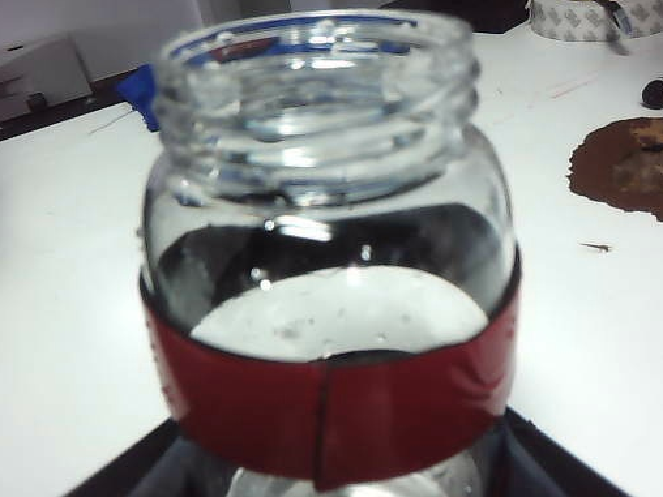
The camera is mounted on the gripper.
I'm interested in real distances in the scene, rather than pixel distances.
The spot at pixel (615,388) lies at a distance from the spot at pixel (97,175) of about 13.6 inches.
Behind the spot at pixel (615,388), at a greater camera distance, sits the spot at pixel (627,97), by 7.0 inches.
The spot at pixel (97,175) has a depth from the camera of 16.0 inches.
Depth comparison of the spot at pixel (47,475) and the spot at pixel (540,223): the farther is the spot at pixel (540,223).
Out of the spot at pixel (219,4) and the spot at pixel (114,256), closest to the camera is the spot at pixel (114,256).
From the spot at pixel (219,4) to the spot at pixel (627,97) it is 138.1 inches.
